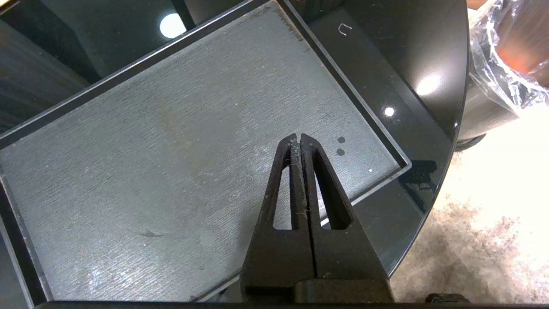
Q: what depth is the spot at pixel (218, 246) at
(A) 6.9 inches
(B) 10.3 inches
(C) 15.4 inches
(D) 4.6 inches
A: B
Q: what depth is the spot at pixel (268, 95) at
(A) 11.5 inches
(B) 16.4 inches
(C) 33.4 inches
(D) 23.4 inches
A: A
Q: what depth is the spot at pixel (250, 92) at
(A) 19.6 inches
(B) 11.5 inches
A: B
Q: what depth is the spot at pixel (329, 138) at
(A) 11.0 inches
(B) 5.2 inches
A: A
